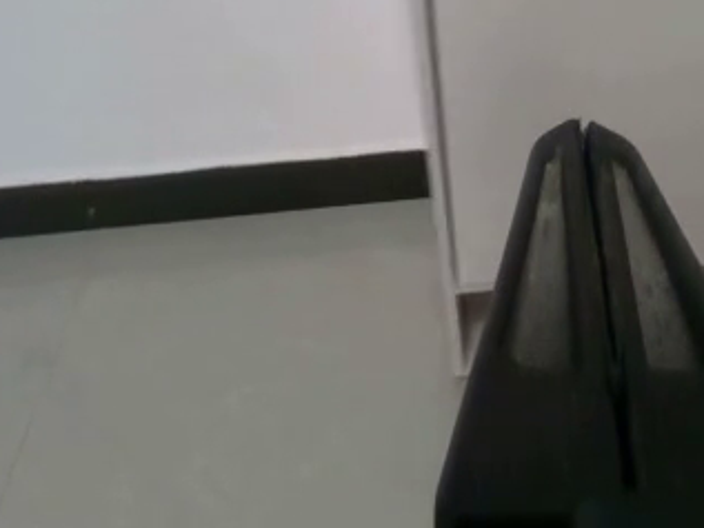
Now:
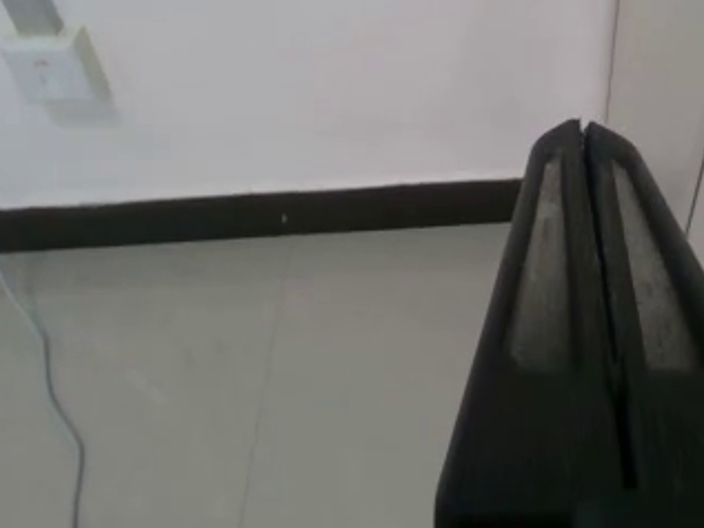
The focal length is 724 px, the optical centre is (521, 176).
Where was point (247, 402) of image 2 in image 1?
[14, 411]
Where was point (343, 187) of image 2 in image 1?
[140, 174]
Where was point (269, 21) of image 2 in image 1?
out of view
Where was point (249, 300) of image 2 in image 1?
[36, 300]
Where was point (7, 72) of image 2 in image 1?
out of view
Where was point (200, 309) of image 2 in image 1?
out of view
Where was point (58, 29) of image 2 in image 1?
out of view
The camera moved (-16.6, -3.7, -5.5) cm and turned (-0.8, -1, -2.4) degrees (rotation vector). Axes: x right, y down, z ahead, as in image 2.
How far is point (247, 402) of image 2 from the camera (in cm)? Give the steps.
Same point in image 1: (14, 411)
Lens distortion: too large to triangulate
Depth ≈ 65.1 cm
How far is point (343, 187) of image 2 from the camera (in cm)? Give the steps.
Same point in image 1: (140, 174)
Lens distortion: small
With the camera's turn undone = (140, 174) rotated by (0.8, 1, 2.4) degrees = (157, 148)
Disparity in x = 157 - 343 = -186 px
Pixels from centre = 157 - 521 = -364 px
Depth = (focal length × move right - pixels from centre × move ahead) / disparity = (724 × (-16.6) - (-364) × (-5.5)) / (-186) = (-12018.4 - 2002) / (-186) = -14020.4 / (-186) = 75.4 cm
